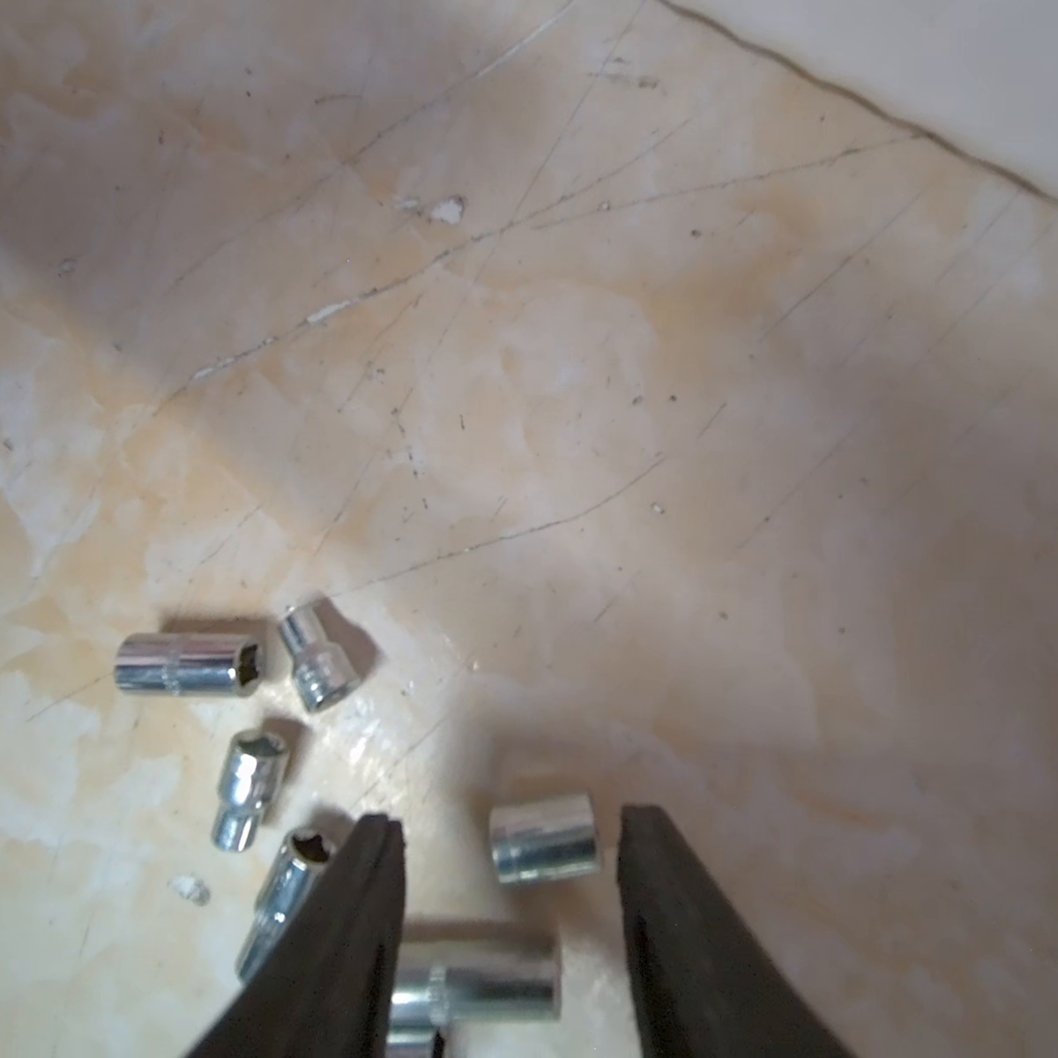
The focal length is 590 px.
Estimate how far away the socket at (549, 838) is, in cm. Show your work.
True span: about 2.0 cm
Opposite edges: (489, 849), (597, 831)
Span in pixels = sqrt((597 - 489)^2 + (849 - 831)^2) = 109 px
Depth = focal length * true span / span in pixels = 590 * 2.0 / 109 = 10.8 cm
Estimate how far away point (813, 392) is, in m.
0.116
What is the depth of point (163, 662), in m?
0.117
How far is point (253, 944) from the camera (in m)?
0.115
